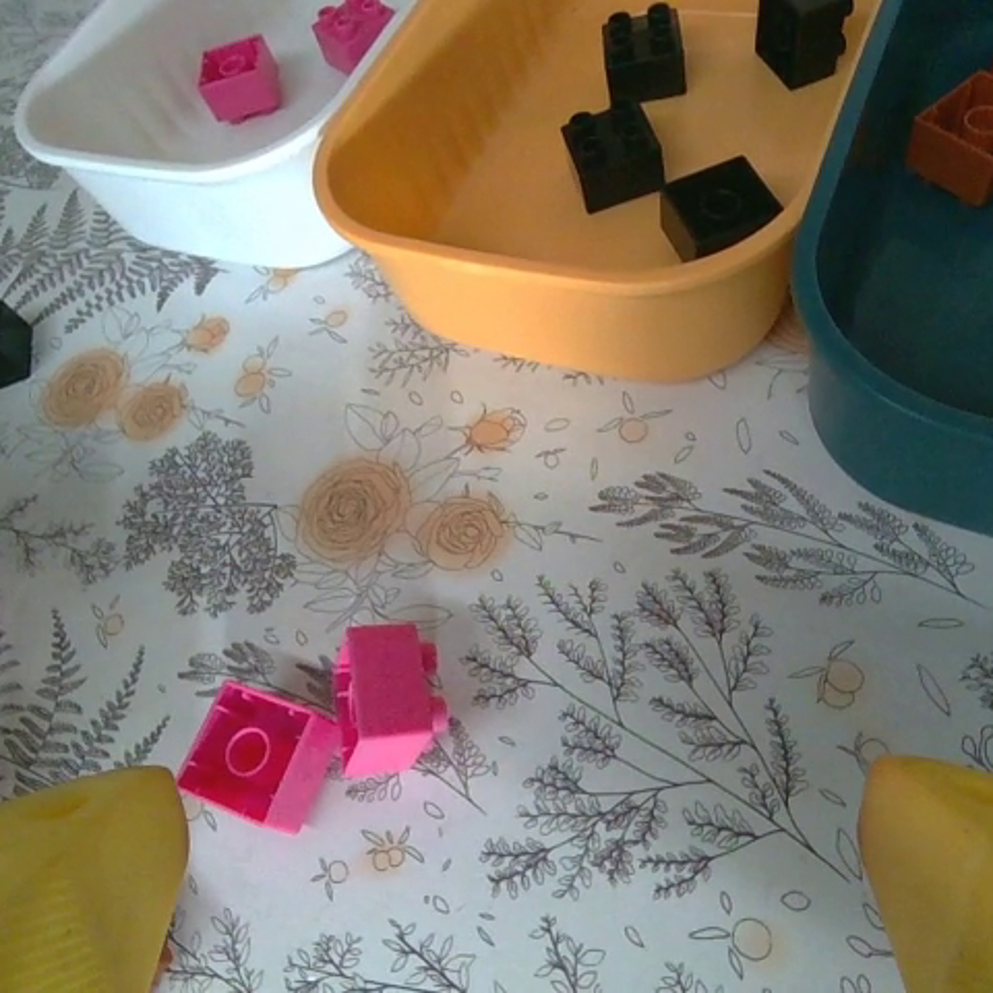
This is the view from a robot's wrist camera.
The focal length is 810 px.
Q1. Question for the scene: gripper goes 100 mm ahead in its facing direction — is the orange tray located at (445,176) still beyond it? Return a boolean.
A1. True

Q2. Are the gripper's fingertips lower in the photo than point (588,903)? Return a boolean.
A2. False.

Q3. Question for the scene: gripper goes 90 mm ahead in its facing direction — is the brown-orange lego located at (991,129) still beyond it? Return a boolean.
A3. True

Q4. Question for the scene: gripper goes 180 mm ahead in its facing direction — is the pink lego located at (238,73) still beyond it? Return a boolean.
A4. True

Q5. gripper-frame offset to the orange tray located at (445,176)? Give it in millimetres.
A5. Left: 26 mm, up: 51 mm, forward: 279 mm.

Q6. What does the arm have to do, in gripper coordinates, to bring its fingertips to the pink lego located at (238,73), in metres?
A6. Left: 0.128 m, up: 0.093 m, forward: 0.360 m.

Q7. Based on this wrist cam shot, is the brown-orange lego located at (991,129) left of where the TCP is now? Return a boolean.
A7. False

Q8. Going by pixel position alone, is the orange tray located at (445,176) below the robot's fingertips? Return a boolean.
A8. False.

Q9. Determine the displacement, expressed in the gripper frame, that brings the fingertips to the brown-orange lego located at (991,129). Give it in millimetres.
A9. Right: 160 mm, up: 70 mm, forward: 223 mm.

